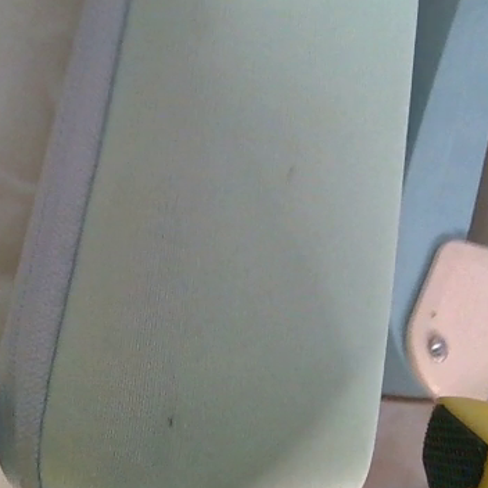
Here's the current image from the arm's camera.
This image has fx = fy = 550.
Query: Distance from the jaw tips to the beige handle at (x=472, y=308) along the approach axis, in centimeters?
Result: ~5.4 centimeters.
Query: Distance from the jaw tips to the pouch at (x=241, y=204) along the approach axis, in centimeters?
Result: ~1.3 centimeters.
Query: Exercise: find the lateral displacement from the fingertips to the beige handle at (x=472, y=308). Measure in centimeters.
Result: 7.2 centimeters to the right.
